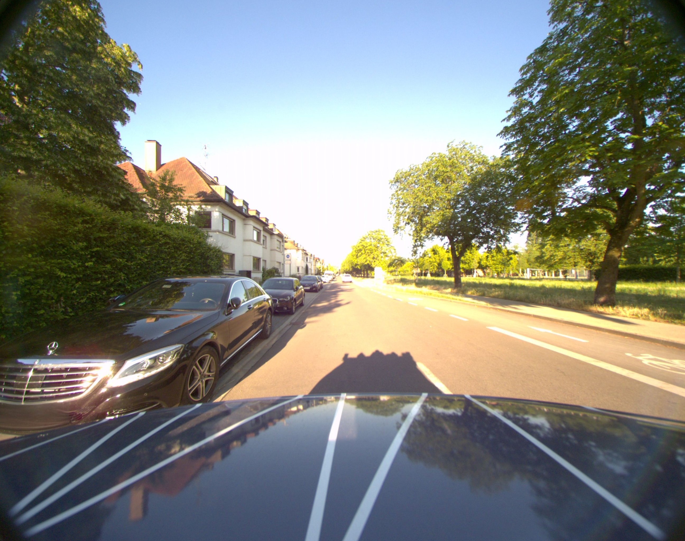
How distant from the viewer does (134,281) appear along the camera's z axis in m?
6.95

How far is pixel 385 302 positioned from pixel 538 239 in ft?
23.3

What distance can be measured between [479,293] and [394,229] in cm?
724

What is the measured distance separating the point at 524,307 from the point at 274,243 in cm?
2840

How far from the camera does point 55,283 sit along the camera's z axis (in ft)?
15.5

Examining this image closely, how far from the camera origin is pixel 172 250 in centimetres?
845

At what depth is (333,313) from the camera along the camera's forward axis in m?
10.1

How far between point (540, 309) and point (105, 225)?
14.2m

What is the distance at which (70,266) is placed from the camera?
5202mm

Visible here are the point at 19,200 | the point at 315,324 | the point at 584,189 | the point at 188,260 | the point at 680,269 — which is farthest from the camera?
the point at 680,269

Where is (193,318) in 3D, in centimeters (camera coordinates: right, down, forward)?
(-216, 65, 346)

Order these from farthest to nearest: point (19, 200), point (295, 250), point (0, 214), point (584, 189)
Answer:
1. point (295, 250)
2. point (584, 189)
3. point (19, 200)
4. point (0, 214)

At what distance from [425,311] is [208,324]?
8.57 metres

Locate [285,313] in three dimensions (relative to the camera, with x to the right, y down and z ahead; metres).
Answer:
(-2.17, 1.50, 8.88)

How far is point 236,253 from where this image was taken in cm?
2132

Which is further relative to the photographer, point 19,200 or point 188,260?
point 188,260

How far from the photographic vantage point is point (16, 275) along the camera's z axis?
4.26m

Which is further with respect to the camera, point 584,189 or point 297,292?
point 584,189

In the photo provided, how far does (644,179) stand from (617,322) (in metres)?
4.37

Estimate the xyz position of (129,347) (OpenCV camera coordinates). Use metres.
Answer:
(-2.31, 0.80, 2.60)

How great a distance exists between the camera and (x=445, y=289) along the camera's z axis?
19.1m

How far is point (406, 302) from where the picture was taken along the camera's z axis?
13039 millimetres

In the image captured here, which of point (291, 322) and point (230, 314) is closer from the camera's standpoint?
point (230, 314)
